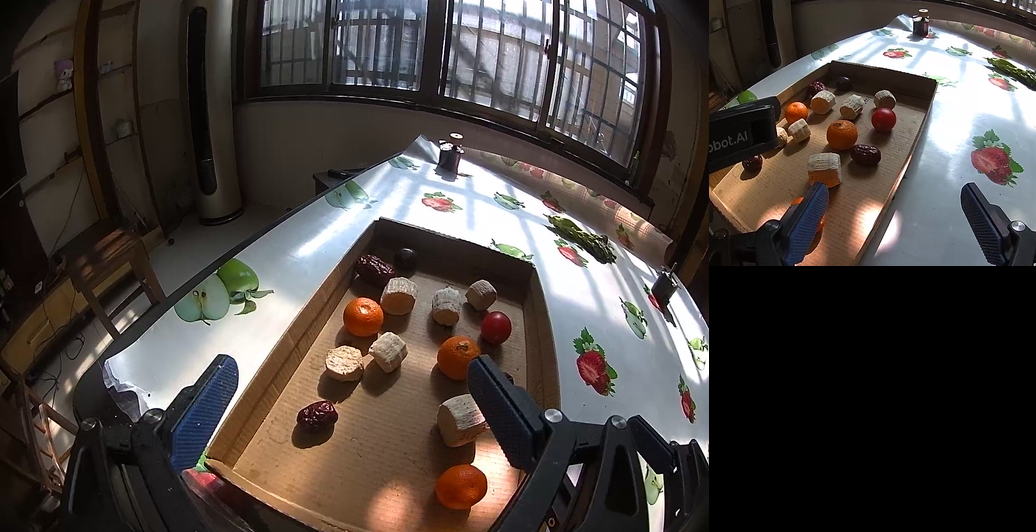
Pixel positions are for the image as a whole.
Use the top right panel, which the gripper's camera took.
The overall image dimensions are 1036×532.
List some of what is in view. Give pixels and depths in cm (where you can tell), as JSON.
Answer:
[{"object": "shallow cardboard tray", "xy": [920, 130]}, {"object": "red tomato", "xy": [884, 119], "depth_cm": 23.6}, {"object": "small dark jar", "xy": [922, 24], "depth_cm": 60.6}, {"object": "table", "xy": [1027, 198], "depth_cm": 16.4}]

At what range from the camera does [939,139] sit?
0.242 meters

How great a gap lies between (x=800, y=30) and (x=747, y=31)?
572 millimetres

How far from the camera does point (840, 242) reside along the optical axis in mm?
150

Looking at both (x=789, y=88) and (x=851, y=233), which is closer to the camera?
(x=851, y=233)

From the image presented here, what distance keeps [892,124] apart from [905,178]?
0.070m

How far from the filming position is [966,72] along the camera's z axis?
0.398m

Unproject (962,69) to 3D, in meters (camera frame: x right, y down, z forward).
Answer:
(0.203, -0.146, 0.408)

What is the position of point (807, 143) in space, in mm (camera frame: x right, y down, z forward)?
(-81, 13, 239)

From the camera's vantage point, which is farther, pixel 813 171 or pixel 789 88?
pixel 789 88

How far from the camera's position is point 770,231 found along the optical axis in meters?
0.070

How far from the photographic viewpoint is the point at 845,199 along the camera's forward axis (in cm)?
18.1

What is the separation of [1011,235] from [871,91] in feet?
0.963

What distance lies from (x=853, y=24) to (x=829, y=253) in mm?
1674

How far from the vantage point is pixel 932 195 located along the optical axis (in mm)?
183

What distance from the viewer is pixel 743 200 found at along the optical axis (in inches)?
6.92

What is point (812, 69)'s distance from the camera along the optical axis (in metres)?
0.402

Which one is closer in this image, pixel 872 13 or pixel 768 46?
pixel 872 13
